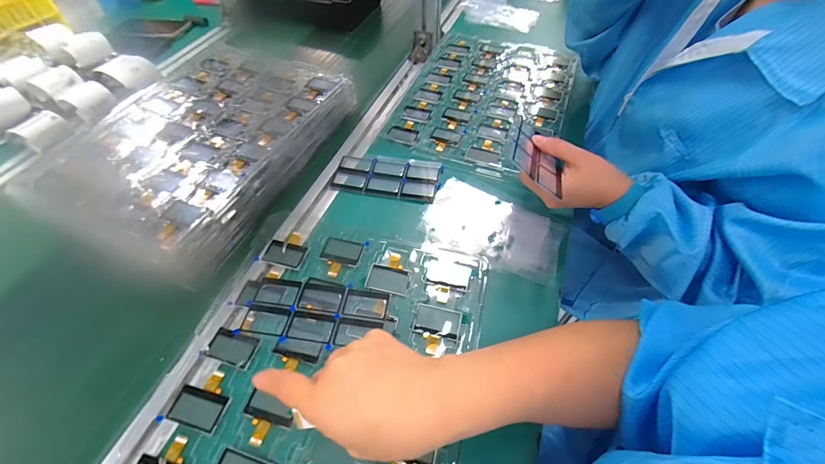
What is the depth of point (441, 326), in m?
0.35
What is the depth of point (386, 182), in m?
0.48
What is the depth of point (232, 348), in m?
0.34
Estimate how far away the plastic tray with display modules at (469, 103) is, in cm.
59.9
